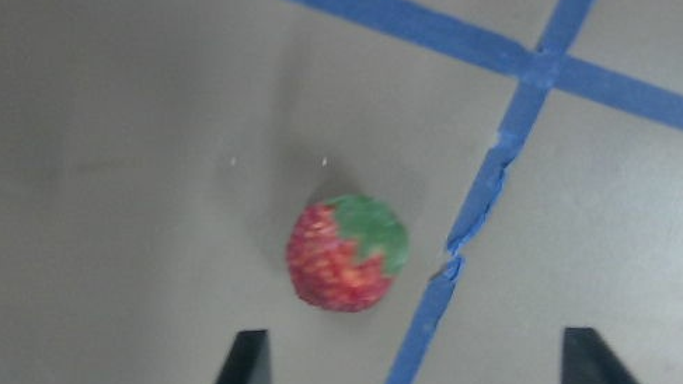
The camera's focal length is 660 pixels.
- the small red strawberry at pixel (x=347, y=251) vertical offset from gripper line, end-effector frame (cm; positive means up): 1.9
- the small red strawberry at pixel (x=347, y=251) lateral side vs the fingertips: left
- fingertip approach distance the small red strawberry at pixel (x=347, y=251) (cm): 2.8
